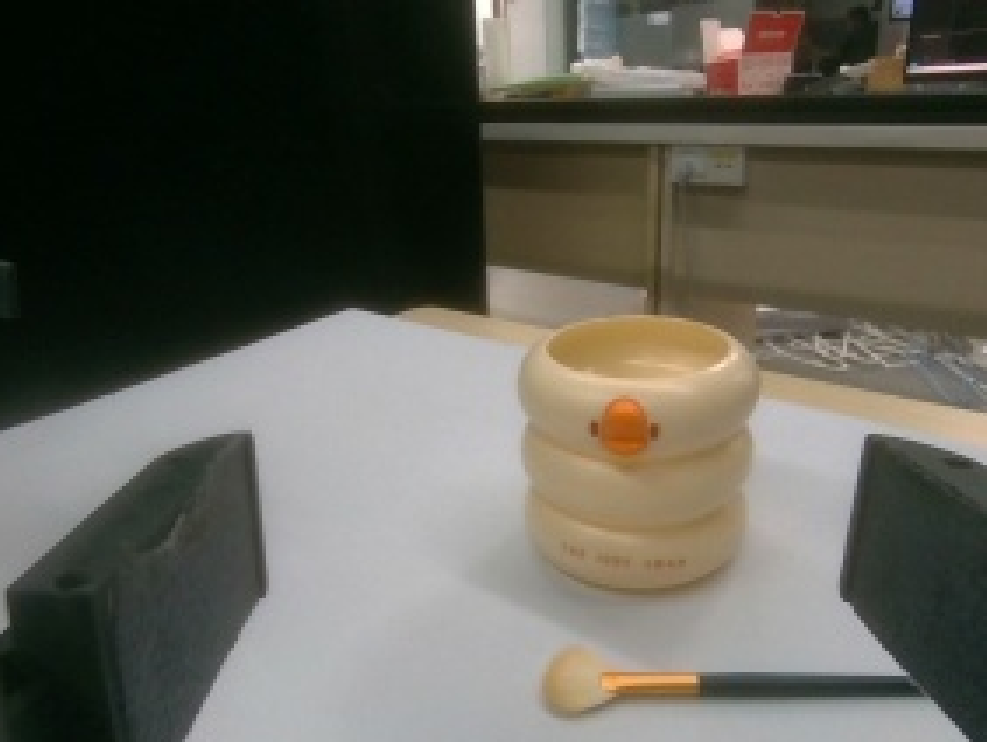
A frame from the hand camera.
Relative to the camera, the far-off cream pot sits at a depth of 29.1 cm.
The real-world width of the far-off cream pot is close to 9.6 cm.
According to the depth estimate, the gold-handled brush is 27.5 cm from the camera.
